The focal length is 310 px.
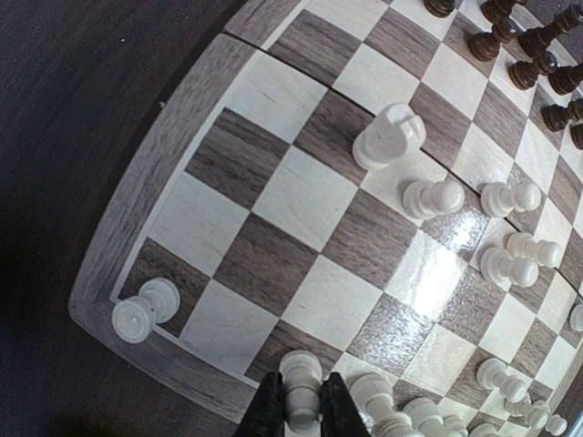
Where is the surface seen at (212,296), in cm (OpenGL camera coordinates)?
(-3.4, -2.7, -11.3)

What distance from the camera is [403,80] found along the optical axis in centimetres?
11.8

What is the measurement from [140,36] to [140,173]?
0.089 metres

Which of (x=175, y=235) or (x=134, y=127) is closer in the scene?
(x=175, y=235)

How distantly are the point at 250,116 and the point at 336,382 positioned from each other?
9.9cm

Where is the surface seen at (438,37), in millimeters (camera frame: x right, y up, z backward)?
(67, 92, -119)

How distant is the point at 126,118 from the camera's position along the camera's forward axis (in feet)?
0.433

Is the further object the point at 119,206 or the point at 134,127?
the point at 134,127

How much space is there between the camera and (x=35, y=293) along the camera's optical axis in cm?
12.8

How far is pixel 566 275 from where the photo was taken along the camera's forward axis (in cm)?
12.9

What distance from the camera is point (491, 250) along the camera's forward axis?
119 mm

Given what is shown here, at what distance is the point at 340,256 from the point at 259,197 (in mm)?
38

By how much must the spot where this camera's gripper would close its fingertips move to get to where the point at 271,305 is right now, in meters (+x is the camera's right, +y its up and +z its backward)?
(-0.012, 0.023, -0.022)

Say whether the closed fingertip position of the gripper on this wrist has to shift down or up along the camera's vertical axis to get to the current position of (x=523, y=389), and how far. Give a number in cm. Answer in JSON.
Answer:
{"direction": "down", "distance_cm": 1.9}

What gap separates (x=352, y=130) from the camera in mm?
116

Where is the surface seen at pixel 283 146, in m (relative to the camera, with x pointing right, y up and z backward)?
(-0.006, 0.031, -0.114)

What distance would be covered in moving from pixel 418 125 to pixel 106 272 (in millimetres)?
127

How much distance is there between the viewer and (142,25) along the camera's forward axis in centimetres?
13.1

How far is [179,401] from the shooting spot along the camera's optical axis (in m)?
0.137

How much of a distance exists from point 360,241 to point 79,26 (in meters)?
0.203

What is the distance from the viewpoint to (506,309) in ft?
0.410

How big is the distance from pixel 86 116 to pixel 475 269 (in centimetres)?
20.9

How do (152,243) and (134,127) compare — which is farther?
(134,127)

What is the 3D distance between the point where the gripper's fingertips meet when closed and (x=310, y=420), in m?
0.019

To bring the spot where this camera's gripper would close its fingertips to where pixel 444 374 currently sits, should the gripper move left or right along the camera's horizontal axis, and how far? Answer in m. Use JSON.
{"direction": "right", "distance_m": 0.068}
